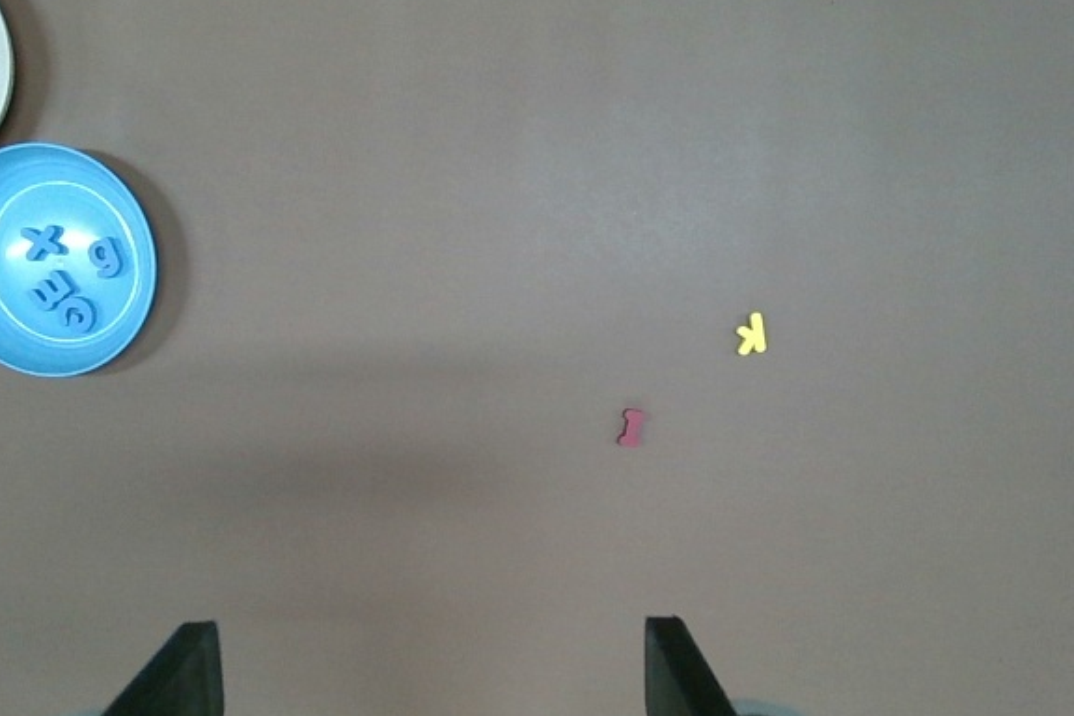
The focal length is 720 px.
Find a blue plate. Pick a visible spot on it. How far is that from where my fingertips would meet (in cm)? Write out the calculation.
Where the fingertips would meet: pixel (433, 629), depth ≈ 16.4 cm
Blue plate: pixel (43, 243), depth ≈ 62.7 cm
Forward = object depth − fingertip depth = 62.7 − 16.4 = 46.3 cm
Right of the fingertips ≈ -37.2 cm
Down from the fingertips ≈ -16.8 cm
Distance = √(forward² + right² + down²) = √(46.3² + (-37.2)² + (-16.8)²) = 61.7 cm
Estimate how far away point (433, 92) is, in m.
0.593
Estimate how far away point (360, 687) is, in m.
0.670
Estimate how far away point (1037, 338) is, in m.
0.587
